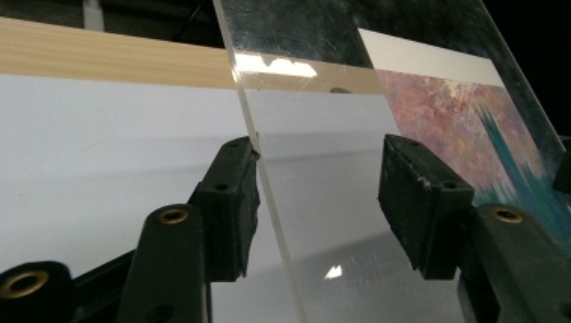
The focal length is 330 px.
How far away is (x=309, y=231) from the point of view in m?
0.104

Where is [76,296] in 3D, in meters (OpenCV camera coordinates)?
(-0.040, 0.026, 0.064)

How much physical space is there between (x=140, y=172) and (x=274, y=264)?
0.341 ft

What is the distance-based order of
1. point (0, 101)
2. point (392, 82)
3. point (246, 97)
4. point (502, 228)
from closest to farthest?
1. point (502, 228)
2. point (246, 97)
3. point (392, 82)
4. point (0, 101)

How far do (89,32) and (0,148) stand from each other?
166mm

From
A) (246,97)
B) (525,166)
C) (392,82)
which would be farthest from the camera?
(525,166)

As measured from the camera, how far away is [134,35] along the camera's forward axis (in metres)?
1.413

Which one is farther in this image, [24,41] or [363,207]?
[24,41]

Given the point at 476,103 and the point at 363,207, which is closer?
the point at 363,207

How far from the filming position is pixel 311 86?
13.3 cm

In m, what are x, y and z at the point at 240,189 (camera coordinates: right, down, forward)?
(-0.011, 0.007, 0.083)

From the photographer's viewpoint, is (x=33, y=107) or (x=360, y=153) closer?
(x=360, y=153)

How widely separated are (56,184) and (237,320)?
0.126m

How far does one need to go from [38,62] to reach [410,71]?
272mm

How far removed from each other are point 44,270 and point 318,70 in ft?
0.376

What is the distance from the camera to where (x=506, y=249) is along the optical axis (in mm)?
59

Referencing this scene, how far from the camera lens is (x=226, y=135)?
0.268m

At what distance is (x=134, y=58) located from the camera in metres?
0.310

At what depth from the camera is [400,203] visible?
0.093m

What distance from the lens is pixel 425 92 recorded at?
174 millimetres

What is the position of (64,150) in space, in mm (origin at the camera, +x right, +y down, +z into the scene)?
(-134, -7, 203)

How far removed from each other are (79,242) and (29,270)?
127 millimetres

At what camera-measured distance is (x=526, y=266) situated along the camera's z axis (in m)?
0.055
